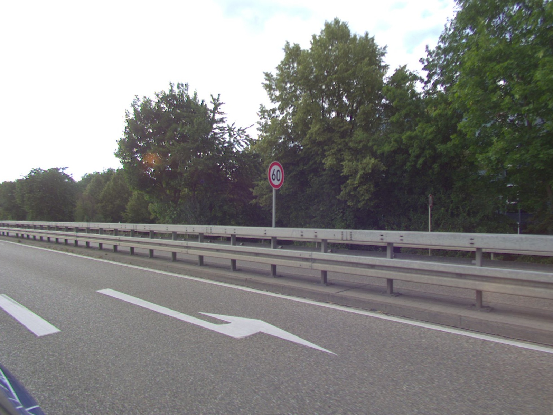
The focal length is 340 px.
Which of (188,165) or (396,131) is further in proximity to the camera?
(188,165)

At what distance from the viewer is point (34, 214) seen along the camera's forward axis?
197 ft

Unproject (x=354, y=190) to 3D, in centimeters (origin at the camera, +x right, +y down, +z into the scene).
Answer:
(415, -89, 1835)

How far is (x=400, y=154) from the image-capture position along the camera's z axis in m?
19.5

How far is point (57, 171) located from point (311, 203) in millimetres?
49309

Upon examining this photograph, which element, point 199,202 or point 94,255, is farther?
point 199,202

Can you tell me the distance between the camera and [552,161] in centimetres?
1257

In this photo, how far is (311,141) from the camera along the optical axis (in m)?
18.8

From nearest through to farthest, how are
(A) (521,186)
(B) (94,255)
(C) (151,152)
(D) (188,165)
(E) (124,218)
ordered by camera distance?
(B) (94,255) < (A) (521,186) < (D) (188,165) < (C) (151,152) < (E) (124,218)

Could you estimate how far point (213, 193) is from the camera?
27.5 m

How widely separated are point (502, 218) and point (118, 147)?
29.1m

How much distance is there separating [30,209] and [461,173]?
6157 cm

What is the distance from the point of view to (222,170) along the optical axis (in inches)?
1317

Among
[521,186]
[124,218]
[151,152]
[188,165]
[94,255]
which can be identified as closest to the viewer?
[94,255]

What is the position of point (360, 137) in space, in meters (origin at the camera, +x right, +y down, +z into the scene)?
(4.40, -3.56, 17.99)

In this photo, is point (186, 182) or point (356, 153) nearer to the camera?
point (356, 153)

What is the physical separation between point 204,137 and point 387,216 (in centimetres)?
1622

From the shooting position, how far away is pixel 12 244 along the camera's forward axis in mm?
18941

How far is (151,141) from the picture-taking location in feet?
98.0

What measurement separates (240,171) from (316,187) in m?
7.48

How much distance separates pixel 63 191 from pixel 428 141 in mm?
60004

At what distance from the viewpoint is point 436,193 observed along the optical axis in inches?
673

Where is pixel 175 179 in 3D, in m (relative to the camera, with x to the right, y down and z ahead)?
(-8.27, -2.22, 28.15)
